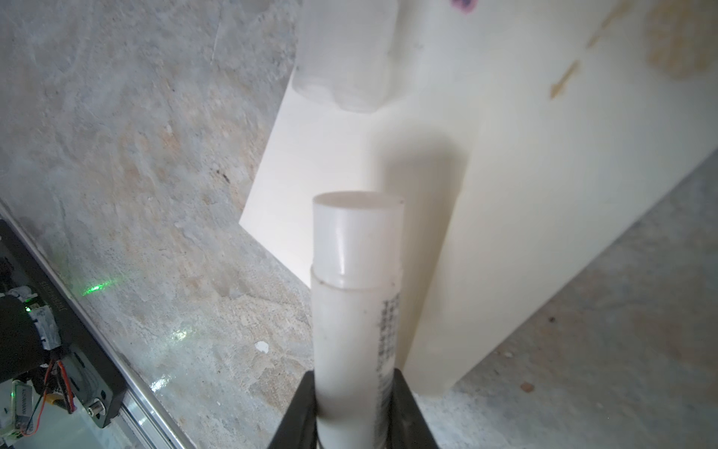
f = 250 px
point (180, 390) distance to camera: 18 centimetres
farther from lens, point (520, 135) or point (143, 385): point (143, 385)
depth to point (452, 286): 9 centimetres
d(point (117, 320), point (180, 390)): 7 centimetres
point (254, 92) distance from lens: 10 centimetres
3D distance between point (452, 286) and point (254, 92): 11 centimetres
